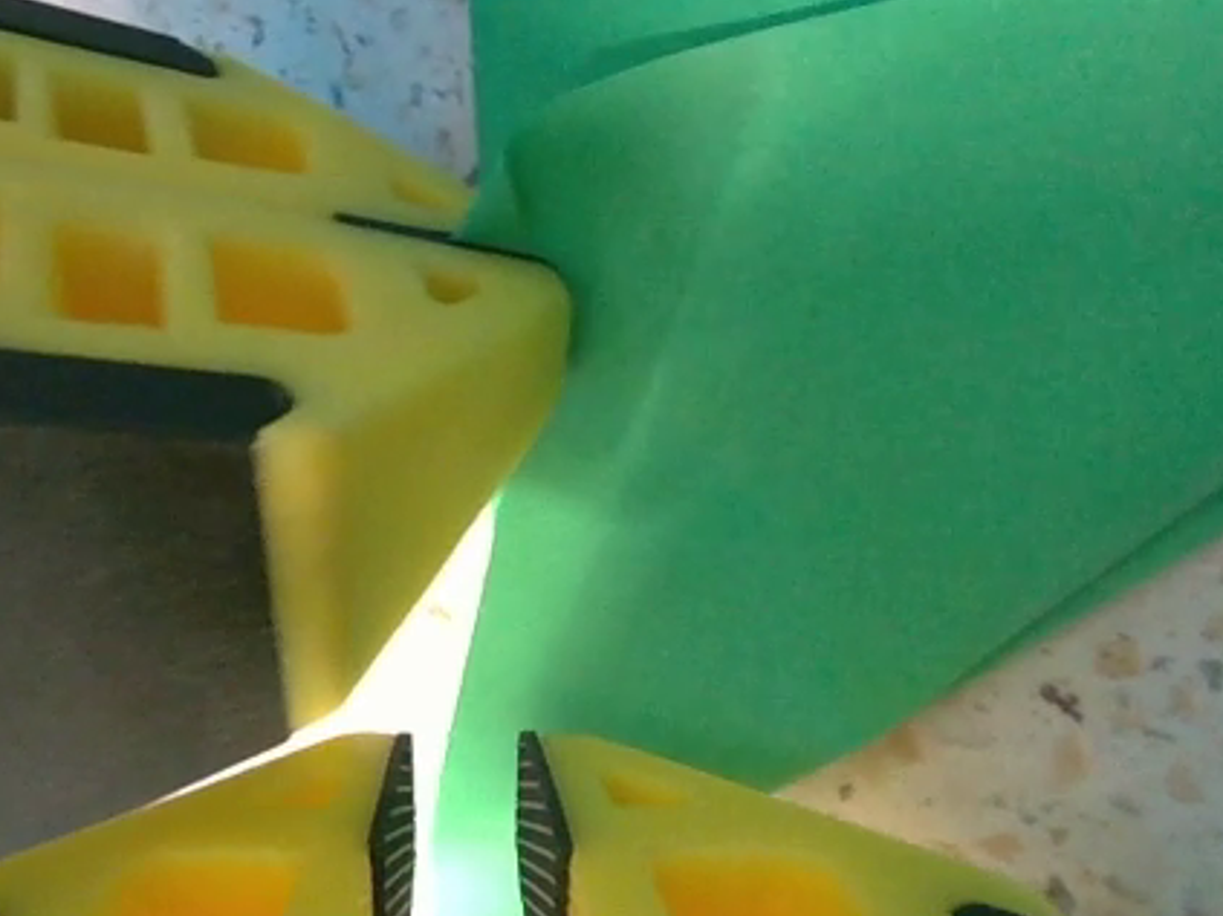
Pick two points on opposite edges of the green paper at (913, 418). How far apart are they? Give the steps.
Physical size ≈ 4.7 cm
Opposite edges: (712, 47), (1028, 629)
Size in pixels = √((1028 − 712)² + (629 − 47)²) = 662 px
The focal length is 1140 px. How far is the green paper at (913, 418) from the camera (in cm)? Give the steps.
Distance from the camera = focal length × physical size ÷ size in pixels = 1140 × 4.7 ÷ 662 = 8.1 cm
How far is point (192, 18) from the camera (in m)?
0.144
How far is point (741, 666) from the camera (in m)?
0.093
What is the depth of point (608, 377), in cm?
9.7
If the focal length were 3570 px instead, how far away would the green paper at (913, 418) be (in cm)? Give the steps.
Distance from the camera = focal length × physical size ÷ size in pixels = 3570 × 4.7 ÷ 662 = 25.3 cm
